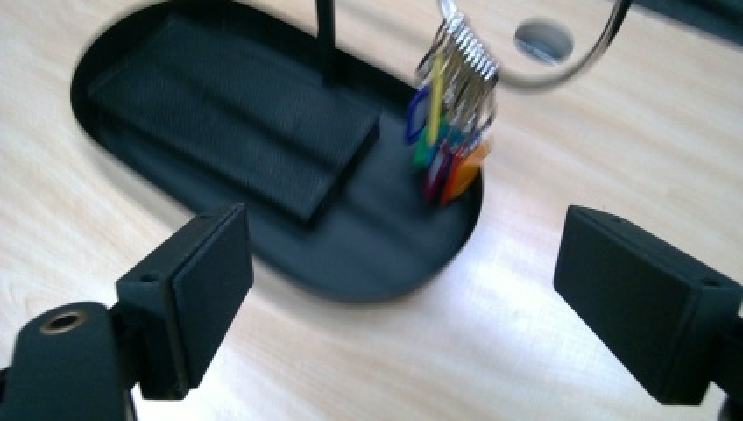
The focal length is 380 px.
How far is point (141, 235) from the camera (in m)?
0.243
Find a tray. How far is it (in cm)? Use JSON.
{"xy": [386, 237], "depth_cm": 24.6}
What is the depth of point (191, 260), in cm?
7.3
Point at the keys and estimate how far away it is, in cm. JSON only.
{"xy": [451, 132], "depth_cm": 21.8}
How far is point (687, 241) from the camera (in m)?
0.252
